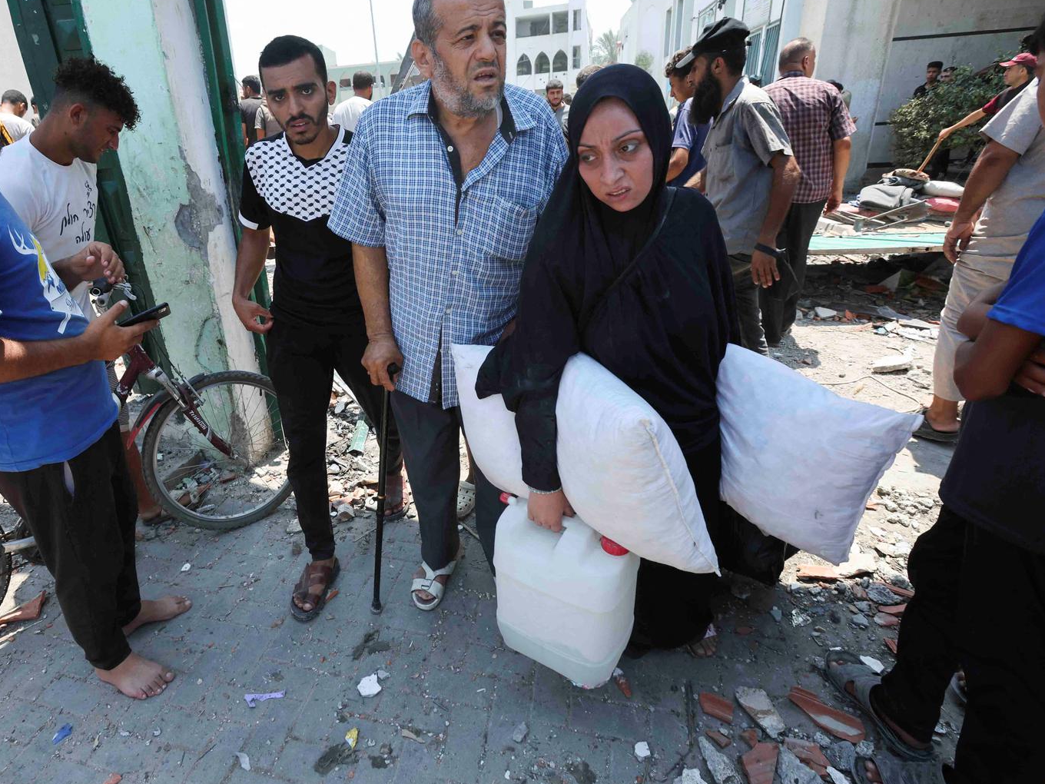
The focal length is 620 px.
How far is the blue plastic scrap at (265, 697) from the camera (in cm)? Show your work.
Edge pixels: (245, 701), (285, 694)
Actual span ~ 15.1 cm
Span in the image = sqrt((285 - 245)**2 + (701 - 694)**2) = 41 px
Distance = focal length * actual span / span in the image = 620 * 15.1 / 41 = 228.3 cm
